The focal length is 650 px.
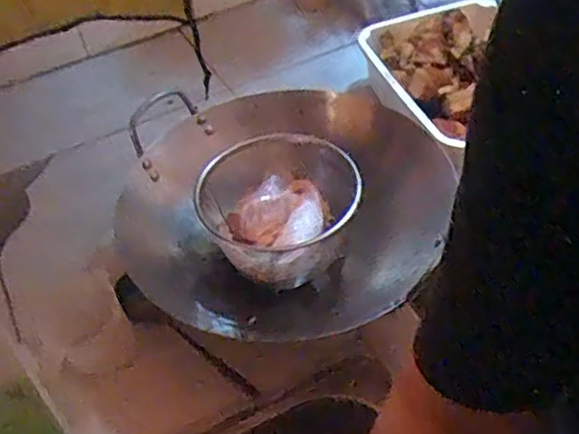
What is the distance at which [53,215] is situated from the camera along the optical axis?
2.871 ft

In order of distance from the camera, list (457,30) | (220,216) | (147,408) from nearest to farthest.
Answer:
(147,408), (220,216), (457,30)

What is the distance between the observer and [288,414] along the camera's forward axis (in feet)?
2.207

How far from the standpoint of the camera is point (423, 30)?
974 mm

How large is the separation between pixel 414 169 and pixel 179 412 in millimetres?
372

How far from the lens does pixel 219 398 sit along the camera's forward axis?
668 millimetres

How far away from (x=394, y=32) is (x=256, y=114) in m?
0.282

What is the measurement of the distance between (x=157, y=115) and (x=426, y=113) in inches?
13.42

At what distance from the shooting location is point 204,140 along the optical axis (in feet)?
2.723

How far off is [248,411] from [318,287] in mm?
166

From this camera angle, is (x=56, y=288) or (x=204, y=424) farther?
(x=56, y=288)

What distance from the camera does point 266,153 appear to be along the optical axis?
0.765m

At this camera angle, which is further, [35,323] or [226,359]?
[35,323]

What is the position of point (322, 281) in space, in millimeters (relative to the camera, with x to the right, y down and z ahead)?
(39, 74, 751)

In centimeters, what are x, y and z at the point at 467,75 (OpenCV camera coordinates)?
(23.6, -18.7, 85.9)

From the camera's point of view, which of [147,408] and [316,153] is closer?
[147,408]

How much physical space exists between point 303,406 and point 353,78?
0.578 meters

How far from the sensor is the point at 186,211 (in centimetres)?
75.8

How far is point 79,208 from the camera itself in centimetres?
88.7

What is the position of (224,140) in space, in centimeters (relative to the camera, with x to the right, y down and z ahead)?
(-8.4, -10.0, 84.4)

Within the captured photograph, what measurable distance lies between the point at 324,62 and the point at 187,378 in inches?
23.67

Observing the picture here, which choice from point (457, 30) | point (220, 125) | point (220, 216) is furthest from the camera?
point (457, 30)

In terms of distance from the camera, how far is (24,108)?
109.1 cm
